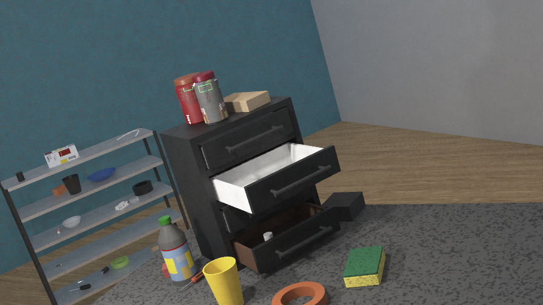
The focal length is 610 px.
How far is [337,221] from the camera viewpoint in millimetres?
1543

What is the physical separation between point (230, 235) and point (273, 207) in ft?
0.432

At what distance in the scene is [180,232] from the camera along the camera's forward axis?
1528mm

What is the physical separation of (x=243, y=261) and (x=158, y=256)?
0.353m

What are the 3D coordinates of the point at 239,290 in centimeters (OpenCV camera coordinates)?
(-7.1, 30.5, 135.2)

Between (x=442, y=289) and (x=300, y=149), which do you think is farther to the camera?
(x=300, y=149)

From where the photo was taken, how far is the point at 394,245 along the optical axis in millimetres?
1430

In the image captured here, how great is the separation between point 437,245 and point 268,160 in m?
0.466

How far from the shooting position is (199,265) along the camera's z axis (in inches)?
64.15

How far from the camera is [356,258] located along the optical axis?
4.451 ft

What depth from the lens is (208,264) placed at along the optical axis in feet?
4.508

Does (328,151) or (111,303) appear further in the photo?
(111,303)

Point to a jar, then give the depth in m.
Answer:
(209, 97), 1.479 m

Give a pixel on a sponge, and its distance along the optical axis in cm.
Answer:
(364,267), 131.2 cm

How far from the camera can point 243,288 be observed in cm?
143.9

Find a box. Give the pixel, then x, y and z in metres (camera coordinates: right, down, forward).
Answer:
(246, 101), at (-0.062, -0.126, 1.516)

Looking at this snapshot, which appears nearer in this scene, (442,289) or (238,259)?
(442,289)

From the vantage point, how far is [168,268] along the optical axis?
1.542m

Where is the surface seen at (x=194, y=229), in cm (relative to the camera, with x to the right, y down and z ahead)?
(-20.8, 20.8, 165.7)

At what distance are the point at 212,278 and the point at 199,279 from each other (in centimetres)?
22.7
